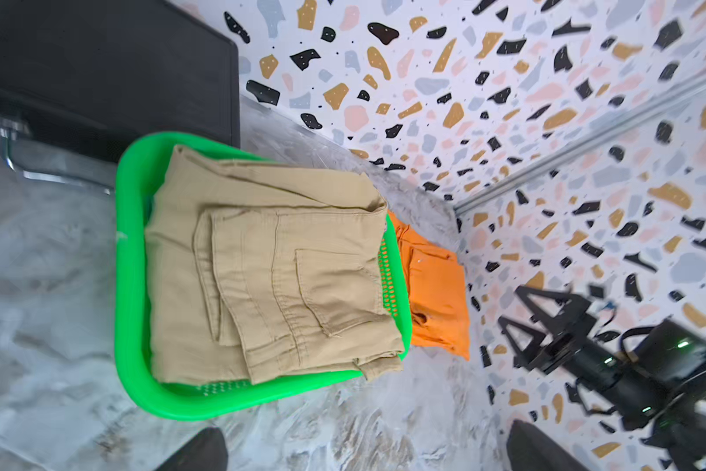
Any idea how wide the cloth at column 263, row 236 is? A rough figure will do.
30 centimetres
The basket or the cloth at column 263, row 236, farther from camera?
The cloth
